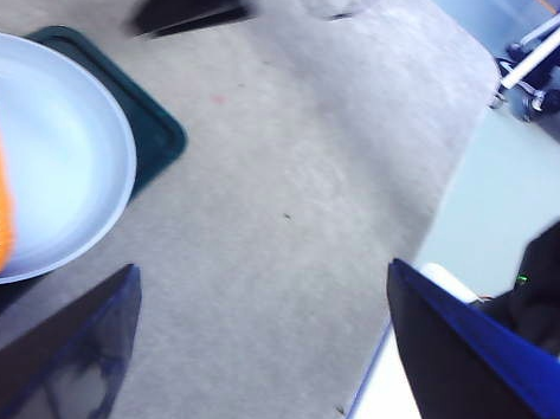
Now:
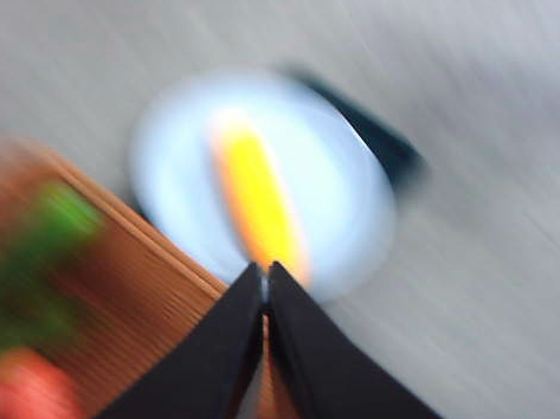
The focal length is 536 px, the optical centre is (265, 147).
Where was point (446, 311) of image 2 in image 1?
[199, 322]
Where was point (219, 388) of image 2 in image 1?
on the gripper
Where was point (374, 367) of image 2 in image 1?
on the gripper
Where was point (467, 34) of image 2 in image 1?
[261, 37]
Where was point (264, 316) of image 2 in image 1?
on the gripper
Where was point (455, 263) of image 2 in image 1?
[215, 271]
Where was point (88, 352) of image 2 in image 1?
out of view
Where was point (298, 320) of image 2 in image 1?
on the gripper
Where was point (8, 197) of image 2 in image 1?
out of view
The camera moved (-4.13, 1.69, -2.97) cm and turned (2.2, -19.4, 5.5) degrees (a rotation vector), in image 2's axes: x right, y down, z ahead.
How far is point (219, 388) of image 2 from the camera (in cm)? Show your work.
In image 1: it moves with the camera, so can't triangulate
Depth ≈ 7.4 cm
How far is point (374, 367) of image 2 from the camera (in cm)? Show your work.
In image 1: it moves with the camera, so can't triangulate
Depth ≈ 7.8 cm
